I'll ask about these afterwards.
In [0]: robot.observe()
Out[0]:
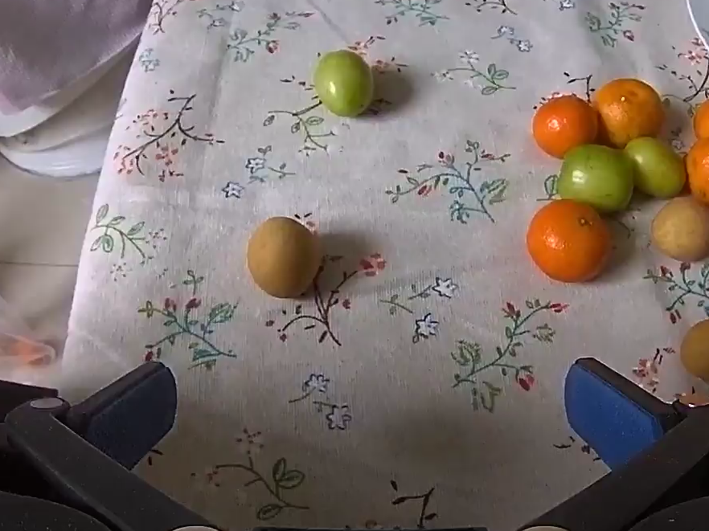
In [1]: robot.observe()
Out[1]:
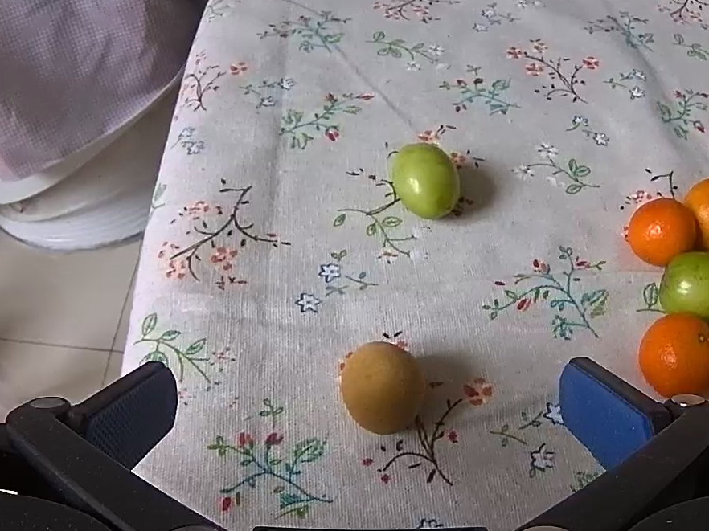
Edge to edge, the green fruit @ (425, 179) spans 2.8 cm.
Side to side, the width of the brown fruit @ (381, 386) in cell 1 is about 2.8 cm.
